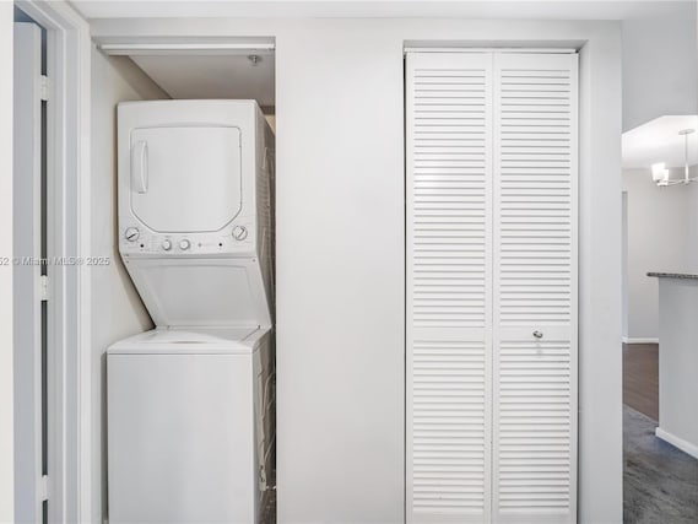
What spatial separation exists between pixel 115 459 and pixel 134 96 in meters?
1.89

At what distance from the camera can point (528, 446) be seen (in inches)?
87.8

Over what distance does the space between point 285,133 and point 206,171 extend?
432 mm

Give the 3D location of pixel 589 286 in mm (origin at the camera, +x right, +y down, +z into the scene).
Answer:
(1136, 116, 2198)

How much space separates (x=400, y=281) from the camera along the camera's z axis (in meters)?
2.19

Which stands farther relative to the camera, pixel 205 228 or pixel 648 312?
pixel 648 312

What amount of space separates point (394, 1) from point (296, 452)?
81.9 inches

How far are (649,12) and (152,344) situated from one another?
2.73 metres

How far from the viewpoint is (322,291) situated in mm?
2179

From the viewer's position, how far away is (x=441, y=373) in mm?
2233

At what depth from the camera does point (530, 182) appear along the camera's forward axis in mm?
2225

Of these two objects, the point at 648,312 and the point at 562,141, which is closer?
the point at 562,141

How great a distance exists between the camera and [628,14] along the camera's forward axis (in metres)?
2.11

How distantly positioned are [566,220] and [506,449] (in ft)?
3.73

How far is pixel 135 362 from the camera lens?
2135 mm

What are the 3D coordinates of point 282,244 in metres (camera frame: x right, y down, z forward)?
(-0.31, -0.08, 2.17)

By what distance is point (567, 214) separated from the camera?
2.23m

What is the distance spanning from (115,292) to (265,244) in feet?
2.57

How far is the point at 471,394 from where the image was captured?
2.23 meters

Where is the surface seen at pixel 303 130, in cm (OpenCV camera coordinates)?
(-21, -61, 217)
